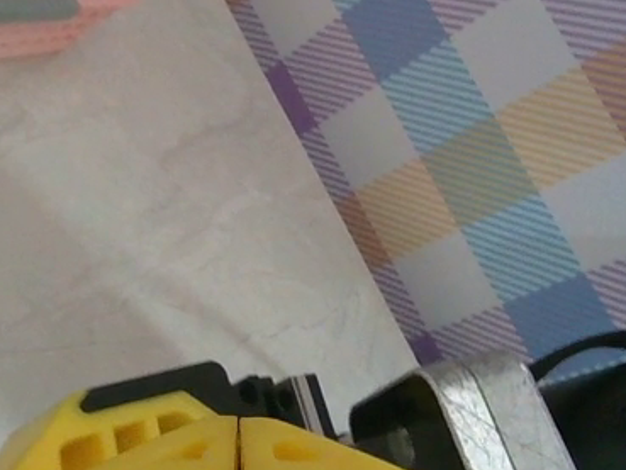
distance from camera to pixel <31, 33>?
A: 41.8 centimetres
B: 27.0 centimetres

A

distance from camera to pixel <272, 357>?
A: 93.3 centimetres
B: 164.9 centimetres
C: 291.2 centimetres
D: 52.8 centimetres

D

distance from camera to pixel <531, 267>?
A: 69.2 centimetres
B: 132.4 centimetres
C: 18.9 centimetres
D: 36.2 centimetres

A

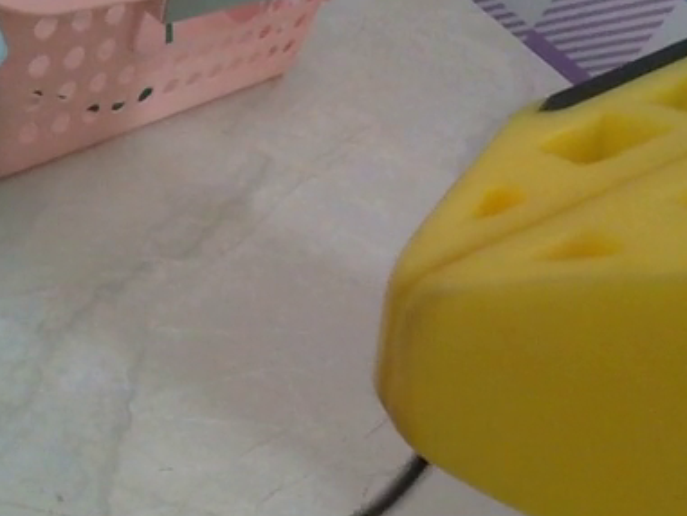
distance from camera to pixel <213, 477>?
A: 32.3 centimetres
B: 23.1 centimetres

B

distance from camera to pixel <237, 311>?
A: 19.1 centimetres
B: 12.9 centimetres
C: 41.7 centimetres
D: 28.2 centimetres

D

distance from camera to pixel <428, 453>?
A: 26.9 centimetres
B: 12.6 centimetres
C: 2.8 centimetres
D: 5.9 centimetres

D

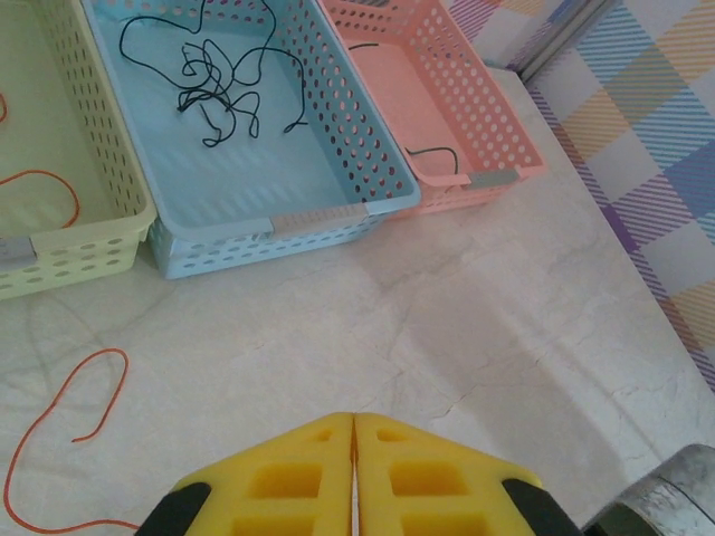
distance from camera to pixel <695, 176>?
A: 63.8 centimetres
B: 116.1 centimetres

A

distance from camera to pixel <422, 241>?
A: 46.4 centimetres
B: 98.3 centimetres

A

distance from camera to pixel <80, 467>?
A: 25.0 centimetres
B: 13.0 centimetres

A

